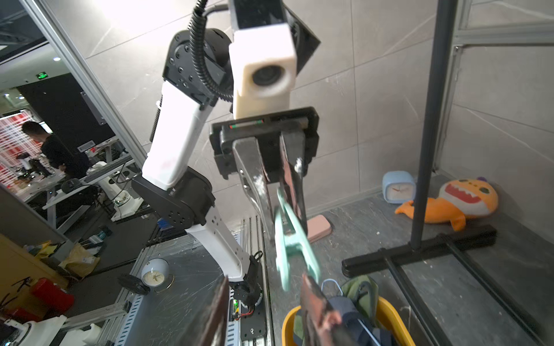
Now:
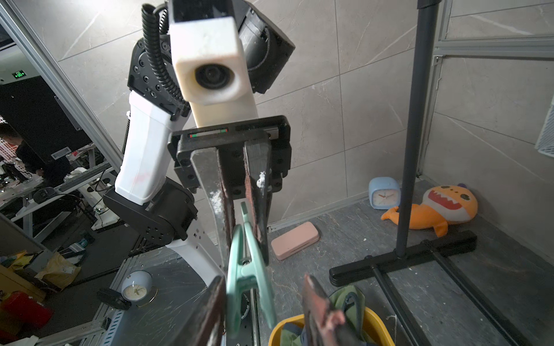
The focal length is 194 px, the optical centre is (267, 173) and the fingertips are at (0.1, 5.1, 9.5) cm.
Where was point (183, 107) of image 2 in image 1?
[213, 97]
